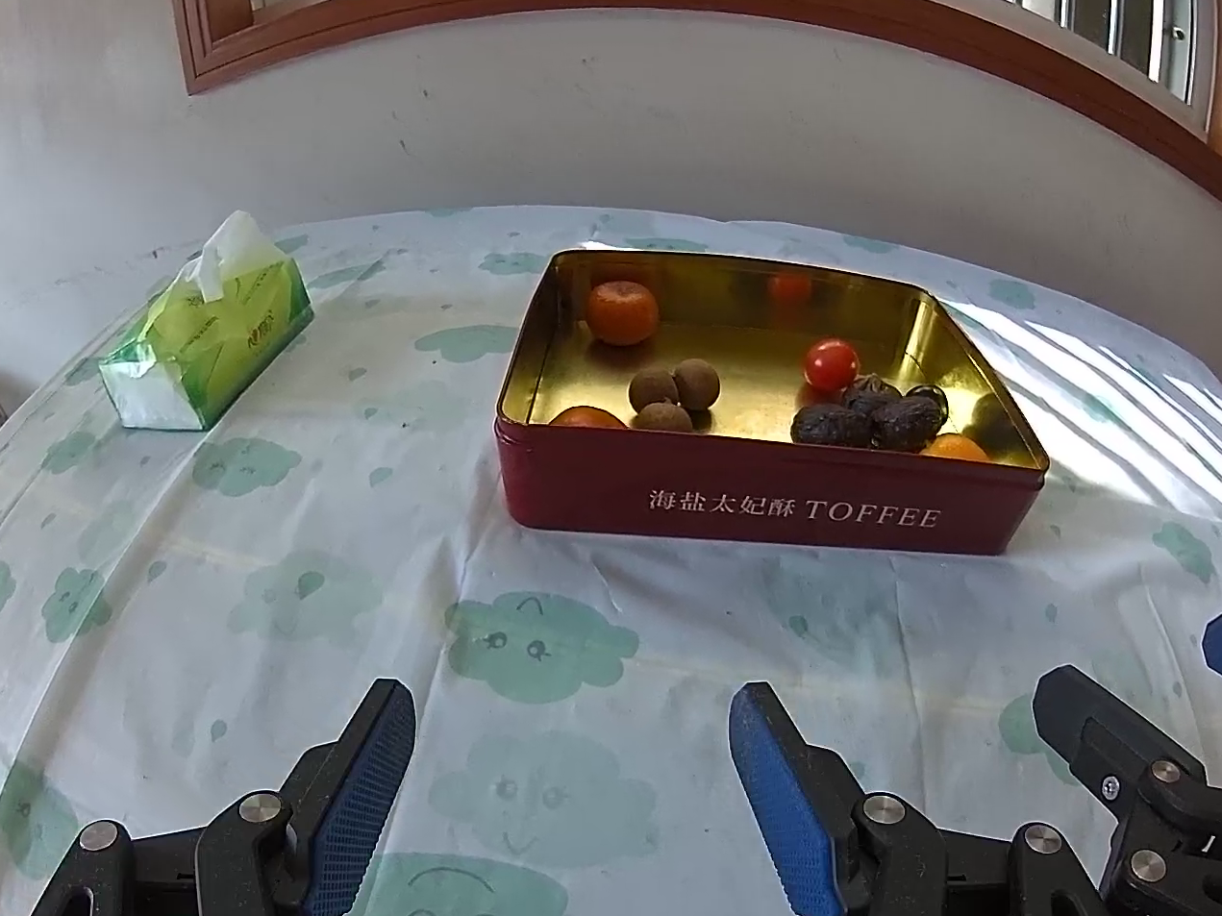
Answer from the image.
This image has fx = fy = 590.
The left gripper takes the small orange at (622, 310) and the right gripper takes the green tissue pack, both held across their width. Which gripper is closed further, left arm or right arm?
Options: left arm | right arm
left arm
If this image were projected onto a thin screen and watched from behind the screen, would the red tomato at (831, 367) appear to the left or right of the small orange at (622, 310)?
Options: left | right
left
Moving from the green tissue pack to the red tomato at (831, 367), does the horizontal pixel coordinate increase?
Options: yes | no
yes
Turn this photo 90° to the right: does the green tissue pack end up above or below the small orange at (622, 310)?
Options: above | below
above
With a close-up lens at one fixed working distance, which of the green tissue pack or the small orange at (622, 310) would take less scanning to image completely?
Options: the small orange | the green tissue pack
the small orange
